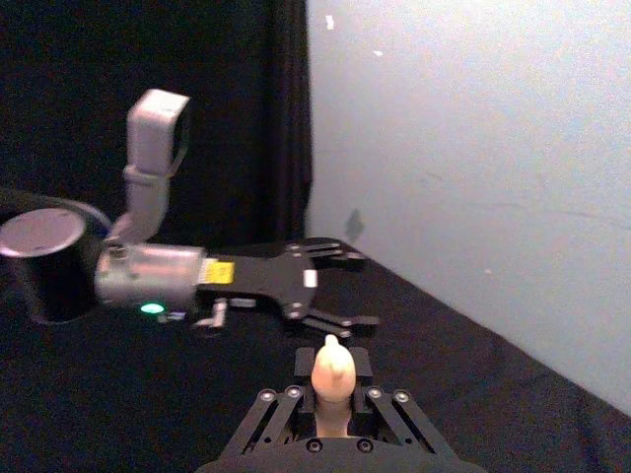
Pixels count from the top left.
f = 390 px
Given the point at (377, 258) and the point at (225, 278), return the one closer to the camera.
the point at (225, 278)
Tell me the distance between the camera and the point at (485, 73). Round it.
48 cm
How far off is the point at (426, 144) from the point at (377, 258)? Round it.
25 cm
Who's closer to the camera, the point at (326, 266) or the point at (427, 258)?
the point at (326, 266)
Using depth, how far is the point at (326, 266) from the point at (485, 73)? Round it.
33 cm
